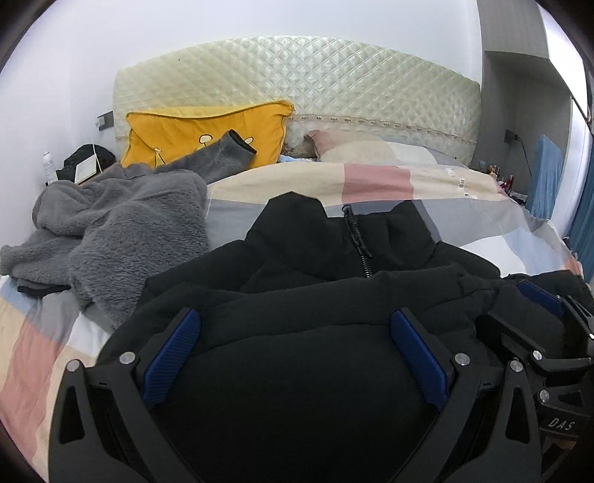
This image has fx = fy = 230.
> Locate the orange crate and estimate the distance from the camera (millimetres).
not in frame
> distance camera the yellow pillow
Give it in millimetres. No need to be exact. Just the number.
635
> How far does the spot at (405,253) sit from the black jacket at (304,297)? Give it in millimetres. No need to be exact. Just the number.
158
> At which pixel can you see a quilted cream headboard, and how far away, in millimetres?
(297,78), 680 mm
